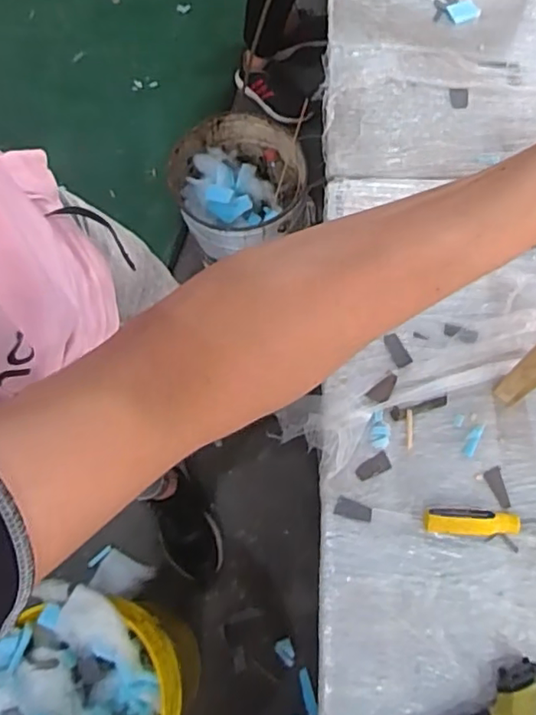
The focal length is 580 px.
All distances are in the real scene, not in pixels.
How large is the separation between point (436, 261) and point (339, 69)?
80.8 centimetres

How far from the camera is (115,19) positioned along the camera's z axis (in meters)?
1.801

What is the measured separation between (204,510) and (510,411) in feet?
2.601

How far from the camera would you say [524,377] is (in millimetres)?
638

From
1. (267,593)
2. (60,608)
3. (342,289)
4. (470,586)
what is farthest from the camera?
(267,593)

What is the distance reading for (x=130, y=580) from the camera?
1309 mm

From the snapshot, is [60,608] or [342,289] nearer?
[342,289]

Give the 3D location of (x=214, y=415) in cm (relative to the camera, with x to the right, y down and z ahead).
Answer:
(-2.4, 2.8, 30.2)

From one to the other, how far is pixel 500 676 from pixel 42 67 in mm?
1894

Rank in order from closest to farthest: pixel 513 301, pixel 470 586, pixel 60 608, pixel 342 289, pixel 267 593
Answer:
pixel 342 289 < pixel 470 586 < pixel 513 301 < pixel 60 608 < pixel 267 593

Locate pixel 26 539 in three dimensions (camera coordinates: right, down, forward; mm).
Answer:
(-91, 70, 248)

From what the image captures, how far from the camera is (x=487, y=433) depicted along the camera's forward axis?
725 millimetres

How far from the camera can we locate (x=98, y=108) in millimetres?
1725

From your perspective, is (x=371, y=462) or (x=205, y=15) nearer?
(x=371, y=462)

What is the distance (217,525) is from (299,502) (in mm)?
183

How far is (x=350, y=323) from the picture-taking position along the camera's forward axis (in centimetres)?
26.3

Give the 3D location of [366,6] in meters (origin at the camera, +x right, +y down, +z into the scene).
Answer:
(0.169, -0.597, 0.936)

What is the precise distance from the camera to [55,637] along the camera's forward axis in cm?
97.3

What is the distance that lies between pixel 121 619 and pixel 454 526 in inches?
21.88

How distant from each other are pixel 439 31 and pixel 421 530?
81.0cm

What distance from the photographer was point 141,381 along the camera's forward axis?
293 mm

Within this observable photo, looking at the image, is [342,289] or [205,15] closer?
[342,289]

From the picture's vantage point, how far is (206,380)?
0.289 meters
